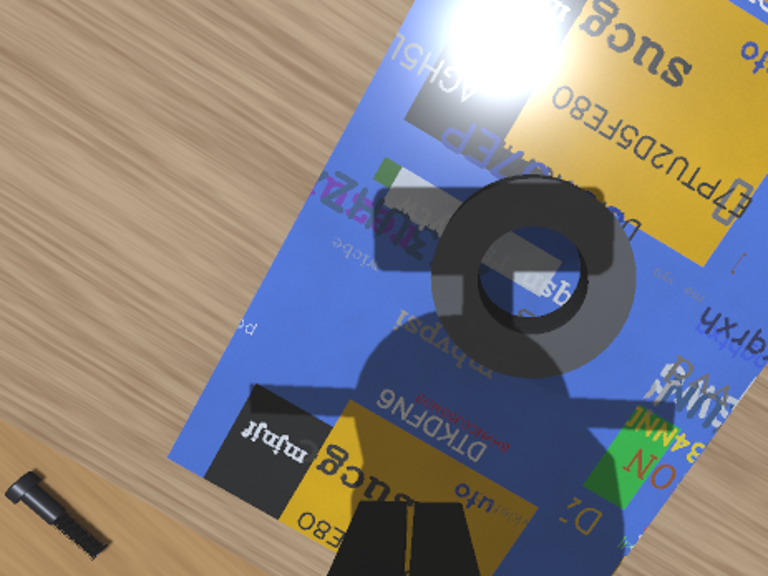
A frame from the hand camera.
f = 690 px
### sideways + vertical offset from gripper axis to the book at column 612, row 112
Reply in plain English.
5.7 centimeters right and 5.5 centimeters up, roughly.

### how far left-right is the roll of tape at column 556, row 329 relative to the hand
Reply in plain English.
3.8 centimeters right, approximately.

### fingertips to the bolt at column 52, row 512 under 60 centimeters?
yes

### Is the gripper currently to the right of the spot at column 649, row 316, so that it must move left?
no

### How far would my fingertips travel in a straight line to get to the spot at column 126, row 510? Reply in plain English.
About 23.0 centimeters straight-line.

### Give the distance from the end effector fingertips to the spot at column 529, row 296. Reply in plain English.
About 12.4 centimeters straight-line.

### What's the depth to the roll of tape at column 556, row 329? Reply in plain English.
Around 20.1 centimeters.

